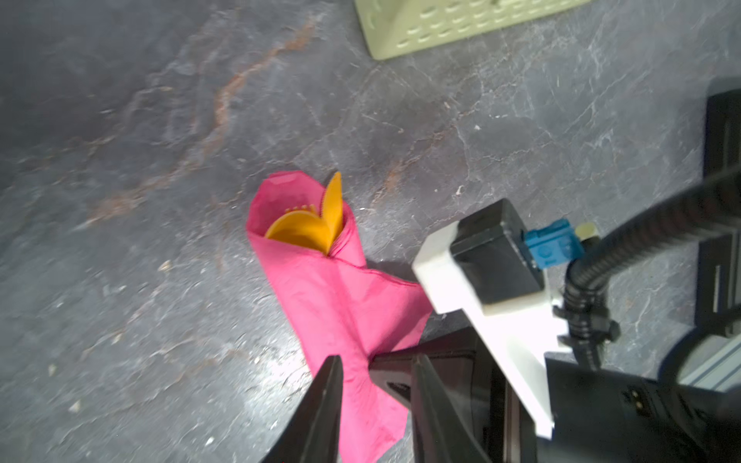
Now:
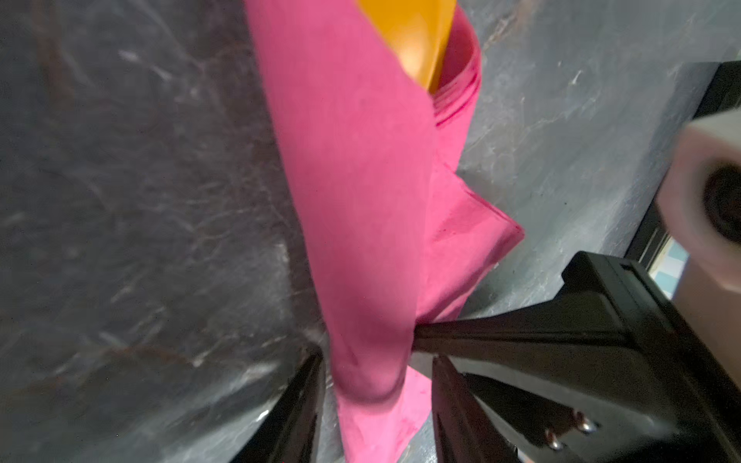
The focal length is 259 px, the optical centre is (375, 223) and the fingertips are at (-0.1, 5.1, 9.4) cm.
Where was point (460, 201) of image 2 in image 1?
[373, 279]
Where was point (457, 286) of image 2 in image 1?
[392, 326]
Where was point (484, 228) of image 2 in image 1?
[389, 291]
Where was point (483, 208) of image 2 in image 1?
[385, 281]
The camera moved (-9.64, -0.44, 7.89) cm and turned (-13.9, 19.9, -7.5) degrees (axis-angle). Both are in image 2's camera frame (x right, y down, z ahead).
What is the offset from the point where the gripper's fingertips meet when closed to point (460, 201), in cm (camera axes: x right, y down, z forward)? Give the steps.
Match in image 1: (373, 279)
Lens distortion: small
Without the rotation = (373, 279) rotated by (13.9, -19.9, 7.5) degrees = (276, 210)
Parallax in x = 276 - 460 = -184 px
Pixels from centre = 276 - 375 = -99 px
Depth = (focal length × move right - pixels from centre × move ahead) / parallax = (259 × (-9.64) - (-99) × 7.89) / (-184) = (-2496.76 - (-781.11)) / (-184) = -1715.65 / (-184) = 9.3 cm
Right of the camera = (x - centre x) × depth / focal length = (460 - 375) × 9.3 / 259 = 3.1 cm
Down from the camera = (y - centre y) × depth / focal length = (201 - 223) × 9.3 / 259 = -0.8 cm
Offset = (right, down, depth) - fingertips = (3.1, -0.8, 9.3) - (-0.1, 5.1, 9.4) = (3.2, -5.9, -0.1) cm
Would the fingertips close on that exact spot? no
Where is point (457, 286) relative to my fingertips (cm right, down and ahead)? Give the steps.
Match in image 1: (392, 326)
Lens distortion: small
Without the rotation = (392, 326) rotated by (13.9, -19.9, 7.5) degrees = (292, 256)
Parallax in x = 292 - 457 = -165 px
Pixels from centre = 292 - 375 = -83 px
Depth = (focal length × move right - pixels from centre × move ahead) / parallax = (259 × (-9.64) - (-83) × 7.89) / (-165) = (-2496.76 - (-654.87)) / (-165) = -1841.89 / (-165) = 11.2 cm
Right of the camera ≈ 3.6 cm
Down from the camera ≈ 2.5 cm
Offset = (right, down, depth) - fingertips = (3.6, 2.5, 11.2) - (-0.1, 5.1, 9.4) = (3.7, -2.6, 1.8) cm
Would the fingertips close on that exact spot? no
